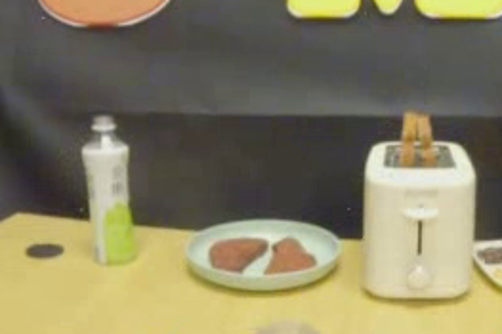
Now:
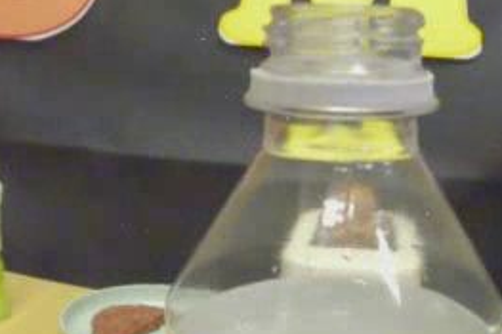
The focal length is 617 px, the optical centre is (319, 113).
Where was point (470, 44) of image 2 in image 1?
[498, 5]
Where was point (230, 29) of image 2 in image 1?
[297, 5]
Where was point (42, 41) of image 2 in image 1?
[135, 25]
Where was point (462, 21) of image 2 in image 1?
out of view
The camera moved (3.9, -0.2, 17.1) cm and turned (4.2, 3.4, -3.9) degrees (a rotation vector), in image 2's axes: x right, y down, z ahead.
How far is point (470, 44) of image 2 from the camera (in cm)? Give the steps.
In image 1: (498, 5)
Lens distortion: too large to triangulate
Depth ≈ 78.6 cm
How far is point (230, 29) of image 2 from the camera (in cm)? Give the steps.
In image 1: (297, 5)
Lens distortion: too large to triangulate
Depth ≈ 80.2 cm
